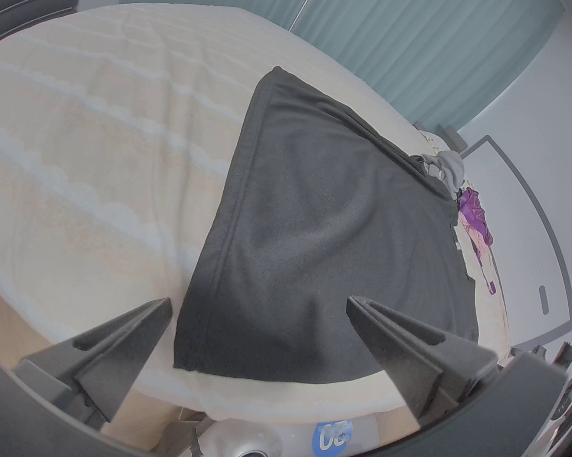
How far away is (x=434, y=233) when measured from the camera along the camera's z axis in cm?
33.5

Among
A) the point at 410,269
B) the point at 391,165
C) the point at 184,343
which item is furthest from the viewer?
the point at 391,165

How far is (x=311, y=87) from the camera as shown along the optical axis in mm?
313

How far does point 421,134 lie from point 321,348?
5.554 feet

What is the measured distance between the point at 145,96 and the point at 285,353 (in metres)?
0.236

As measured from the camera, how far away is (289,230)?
145 mm

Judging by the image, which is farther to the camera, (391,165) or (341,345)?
(391,165)

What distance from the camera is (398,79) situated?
3.765ft

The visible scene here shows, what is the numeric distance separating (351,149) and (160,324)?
11.93 inches

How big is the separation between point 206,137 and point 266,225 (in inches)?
3.75

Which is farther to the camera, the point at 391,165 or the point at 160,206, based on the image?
the point at 391,165

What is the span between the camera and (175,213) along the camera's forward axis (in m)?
0.109

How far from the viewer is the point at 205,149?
0.463 ft

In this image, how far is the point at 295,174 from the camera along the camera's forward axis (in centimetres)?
17.7

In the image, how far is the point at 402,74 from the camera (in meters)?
1.103

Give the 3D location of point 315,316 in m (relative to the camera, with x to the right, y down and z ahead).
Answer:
(0.021, 0.060, 0.127)

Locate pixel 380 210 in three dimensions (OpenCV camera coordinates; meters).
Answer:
(0.123, -0.021, 0.238)

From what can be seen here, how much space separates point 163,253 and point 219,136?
0.115m

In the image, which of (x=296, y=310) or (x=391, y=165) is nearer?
(x=296, y=310)

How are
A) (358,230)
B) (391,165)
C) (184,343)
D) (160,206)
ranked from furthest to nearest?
1. (391,165)
2. (358,230)
3. (160,206)
4. (184,343)

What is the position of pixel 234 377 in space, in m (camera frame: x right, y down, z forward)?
(-0.025, 0.083, 0.089)

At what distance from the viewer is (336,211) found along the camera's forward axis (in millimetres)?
185

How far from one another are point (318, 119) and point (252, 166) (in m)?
0.175
